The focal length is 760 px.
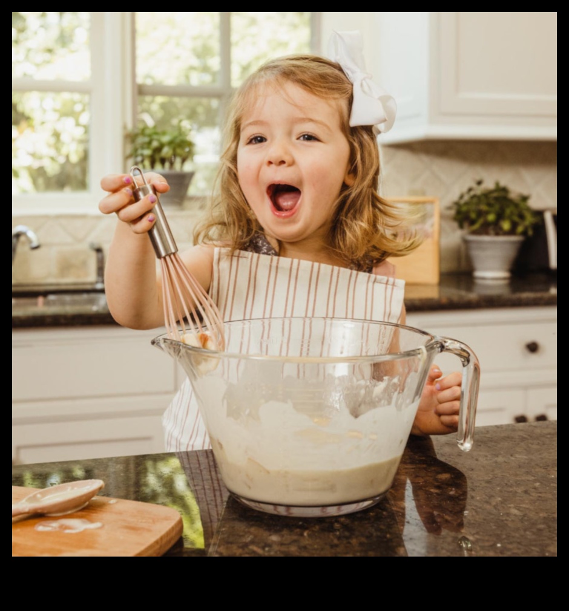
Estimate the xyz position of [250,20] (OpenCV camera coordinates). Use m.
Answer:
(-0.11, -0.95, 2.52)

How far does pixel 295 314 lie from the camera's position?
1106mm

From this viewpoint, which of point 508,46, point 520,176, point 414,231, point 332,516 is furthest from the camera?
point 520,176

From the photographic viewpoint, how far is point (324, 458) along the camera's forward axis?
58 cm

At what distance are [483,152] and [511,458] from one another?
206 cm

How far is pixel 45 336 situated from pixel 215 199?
735 millimetres

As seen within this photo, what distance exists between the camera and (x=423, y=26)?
221cm

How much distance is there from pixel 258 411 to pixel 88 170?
202cm

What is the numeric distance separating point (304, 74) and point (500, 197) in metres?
1.50

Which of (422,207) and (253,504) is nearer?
(253,504)

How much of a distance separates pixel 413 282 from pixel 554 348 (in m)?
0.46

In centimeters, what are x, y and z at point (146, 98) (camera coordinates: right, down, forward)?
(-45, -68, 247)

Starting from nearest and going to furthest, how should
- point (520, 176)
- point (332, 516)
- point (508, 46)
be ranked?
point (332, 516), point (508, 46), point (520, 176)

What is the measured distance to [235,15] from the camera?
2.49 metres

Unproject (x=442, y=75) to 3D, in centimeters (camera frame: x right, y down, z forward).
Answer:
(46, -67, 221)

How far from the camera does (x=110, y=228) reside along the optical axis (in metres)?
2.34

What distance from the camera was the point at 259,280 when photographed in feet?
3.63

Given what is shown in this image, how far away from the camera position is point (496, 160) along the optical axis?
105 inches

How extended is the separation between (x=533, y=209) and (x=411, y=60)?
69cm

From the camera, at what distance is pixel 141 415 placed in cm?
185

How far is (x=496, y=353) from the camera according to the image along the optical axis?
2.03 m

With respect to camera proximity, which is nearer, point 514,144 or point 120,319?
point 120,319
